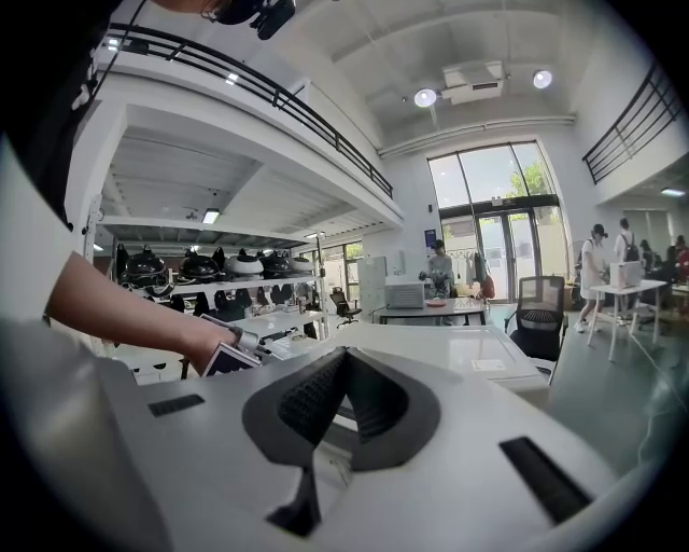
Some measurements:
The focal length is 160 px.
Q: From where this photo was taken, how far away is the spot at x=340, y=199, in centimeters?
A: Estimated at 326.4 cm.
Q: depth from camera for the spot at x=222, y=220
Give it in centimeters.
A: I'd estimate 292.0 cm.
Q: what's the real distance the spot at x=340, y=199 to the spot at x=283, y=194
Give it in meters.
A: Around 1.166 m, point to point.
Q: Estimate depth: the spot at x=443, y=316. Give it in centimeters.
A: Looks like 140.0 cm.
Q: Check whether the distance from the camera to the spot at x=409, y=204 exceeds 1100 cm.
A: no
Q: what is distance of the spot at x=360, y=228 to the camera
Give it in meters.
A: 5.360 m from the camera.
